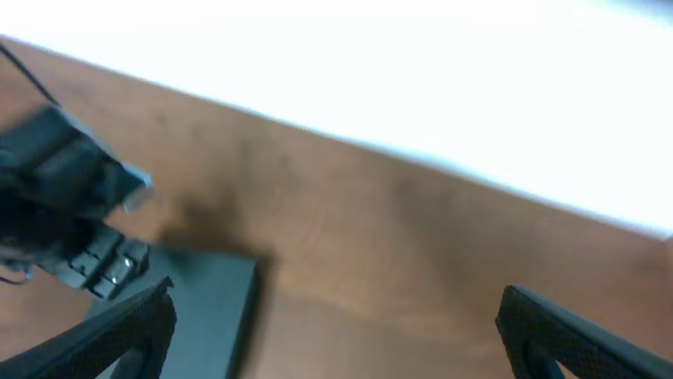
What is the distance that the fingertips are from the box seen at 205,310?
429 mm
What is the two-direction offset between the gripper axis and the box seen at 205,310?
left 177 mm; down 273 mm
